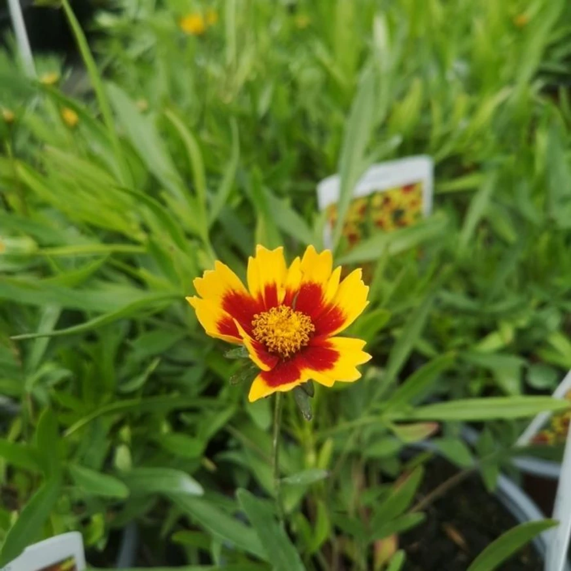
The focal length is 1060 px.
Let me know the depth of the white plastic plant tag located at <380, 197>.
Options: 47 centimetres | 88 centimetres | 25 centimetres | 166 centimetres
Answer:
47 centimetres
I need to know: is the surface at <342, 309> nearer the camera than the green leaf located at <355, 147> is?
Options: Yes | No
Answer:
Yes
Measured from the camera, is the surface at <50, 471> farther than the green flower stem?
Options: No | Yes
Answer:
Yes
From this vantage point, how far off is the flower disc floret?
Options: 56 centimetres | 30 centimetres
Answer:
30 centimetres
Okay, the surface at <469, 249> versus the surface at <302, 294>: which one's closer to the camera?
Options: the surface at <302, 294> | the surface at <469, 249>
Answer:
the surface at <302, 294>
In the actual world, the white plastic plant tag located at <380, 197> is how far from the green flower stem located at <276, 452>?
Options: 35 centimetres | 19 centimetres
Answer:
19 centimetres
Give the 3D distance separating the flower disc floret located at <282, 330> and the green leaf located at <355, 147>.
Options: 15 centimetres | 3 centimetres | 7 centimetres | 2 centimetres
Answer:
15 centimetres
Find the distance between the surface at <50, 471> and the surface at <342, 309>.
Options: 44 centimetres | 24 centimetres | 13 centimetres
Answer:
13 centimetres
